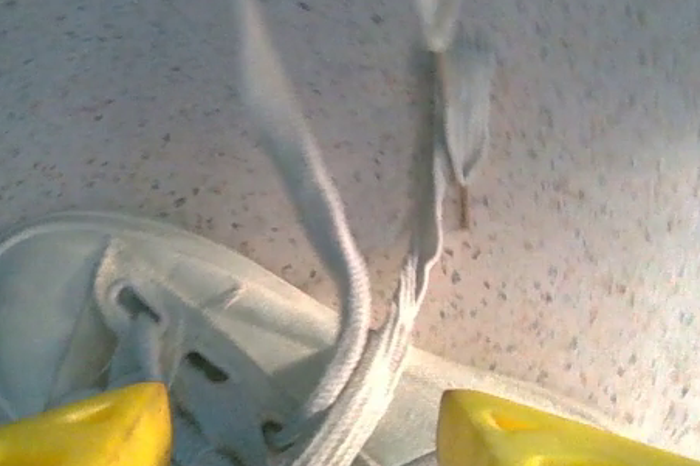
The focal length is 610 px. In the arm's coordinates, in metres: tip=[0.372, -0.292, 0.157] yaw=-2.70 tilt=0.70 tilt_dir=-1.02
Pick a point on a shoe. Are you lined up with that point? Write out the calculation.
Shoe: pixel (54, 296)
Where the gripper would land, going straight down: (327, 388)
Offset right in the picture ≈ -0.089 m
Offset up in the picture ≈ 0.025 m
Picture right, in the arm's axes = (cos(yaw), sin(yaw)) = (cos(-2.70), sin(-2.70)) = (-0.904, -0.427)
Picture up, in the arm's axes = (-sin(yaw), cos(yaw)) = (0.427, -0.904)
Move = offset right × picture right + offset up × picture up = -0.089 × (-0.904, -0.427) + 0.025 × (0.427, -0.904) = (0.091, 0.015) m
Target = tip + move = (0.372, -0.292) + (0.091, 0.015) = (0.463, -0.277) m
Distance to move = √(0.091² + 0.015²) = 0.092 m
Lined up (within 0.02 m)? 0.092 ≥ 0.02, so no
